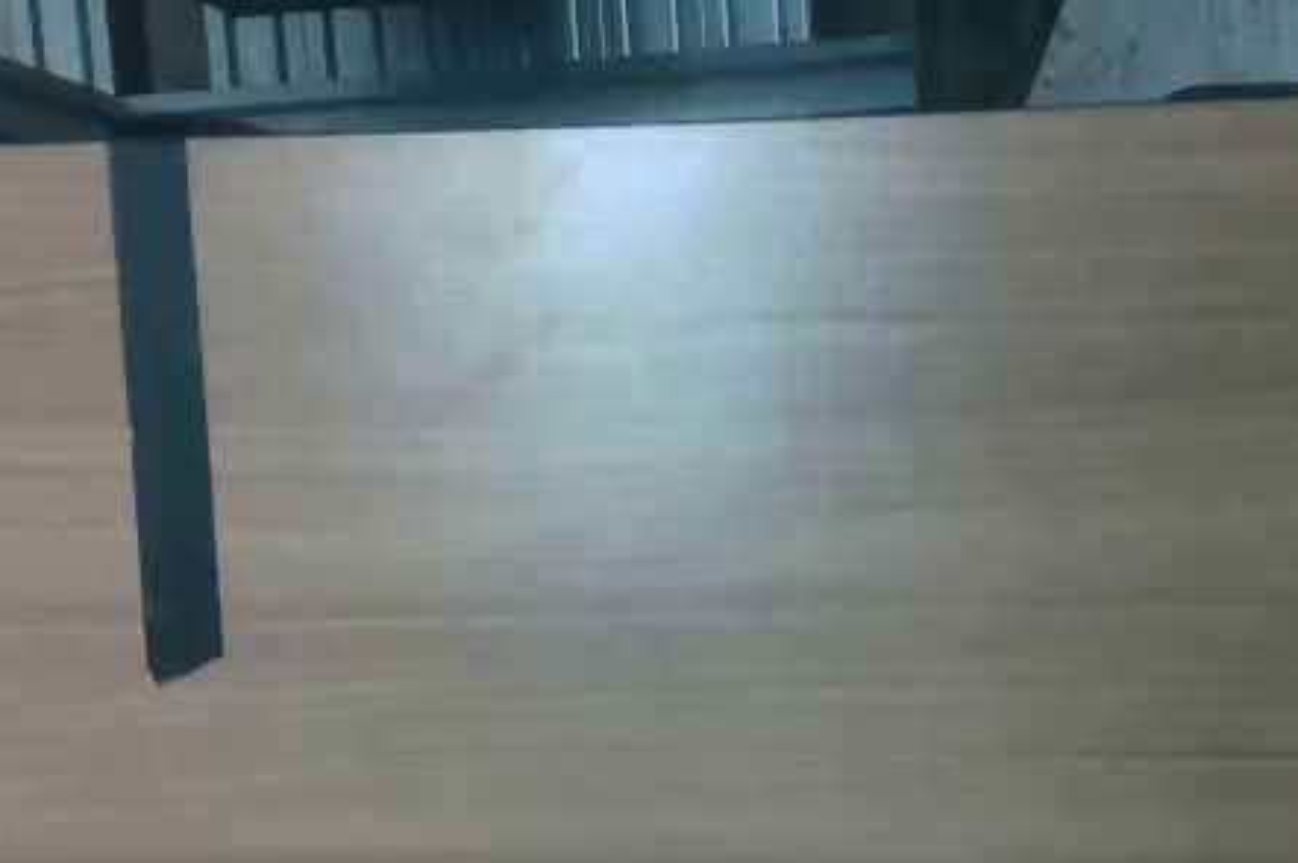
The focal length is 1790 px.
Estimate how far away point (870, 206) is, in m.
0.50
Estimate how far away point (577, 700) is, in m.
0.53
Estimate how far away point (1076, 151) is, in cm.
49.8
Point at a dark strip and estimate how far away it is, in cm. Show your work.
Location: (148, 177)
Edges: (146, 142), (186, 672)
Apparent span = sqrt((186 - 146)**2 + (672 - 142)**2) = 532 px
True span ~ 15.4 cm
Distance = focal length * true span / apparent span = 1790 * 15.4 / 532 = 51.8 cm
